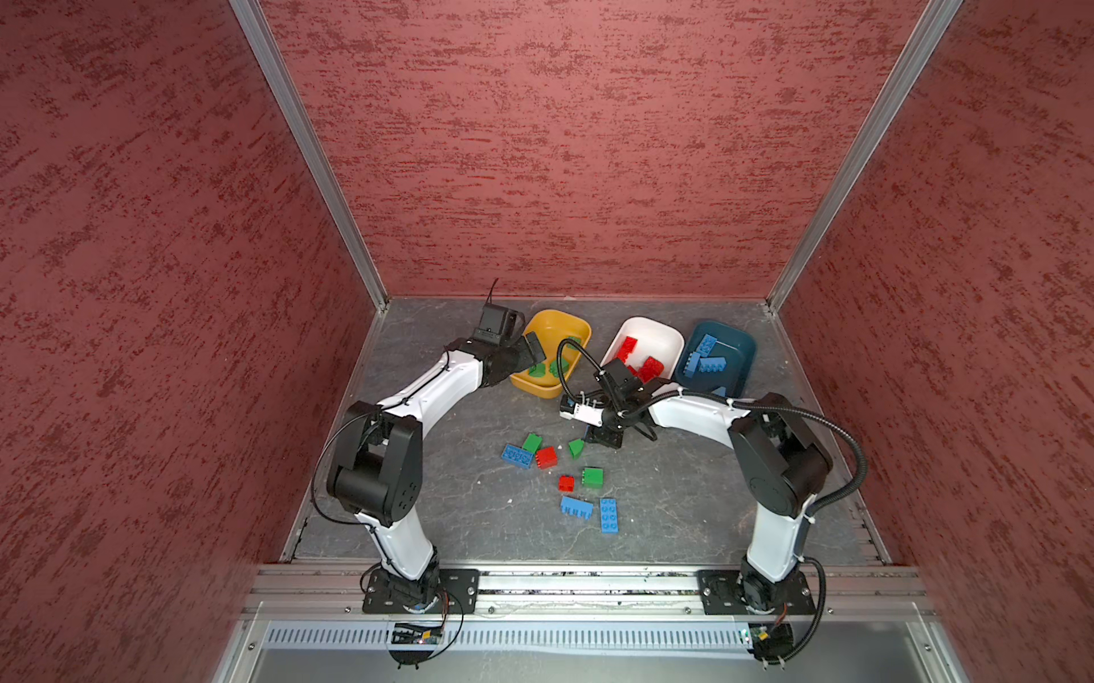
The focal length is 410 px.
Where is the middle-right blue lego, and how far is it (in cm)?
(708, 343), 111.1 cm
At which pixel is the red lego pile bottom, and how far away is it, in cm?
(547, 458), 91.8 cm
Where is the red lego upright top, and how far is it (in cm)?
(650, 369), 105.0 cm
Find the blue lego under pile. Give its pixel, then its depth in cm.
(521, 459), 91.0 cm
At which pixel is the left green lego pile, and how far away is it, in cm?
(531, 441), 92.2 cm
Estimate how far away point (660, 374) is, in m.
1.05
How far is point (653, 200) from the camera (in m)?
1.00
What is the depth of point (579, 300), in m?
1.25
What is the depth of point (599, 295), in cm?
126.8
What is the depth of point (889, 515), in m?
0.84
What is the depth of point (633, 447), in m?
0.95
